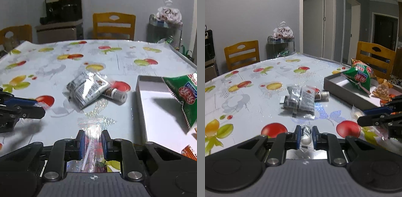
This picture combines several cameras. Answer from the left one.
the green chip bag seen at (193, 94) depth beyond point (191, 153) (inches) = 2
point (122, 53) camera depth (inches) = 21
depth excess of point (149, 59) over point (58, 128) (inches) = 10
depth gap point (60, 15) vs the grey tray seen at (153, 106) (inches) = 40
point (23, 81) depth estimate (inches) = 15
3D distance between the grey tray seen at (153, 106) and point (58, 128) (inches) = 7
depth reading for point (82, 29) (inches) = 55
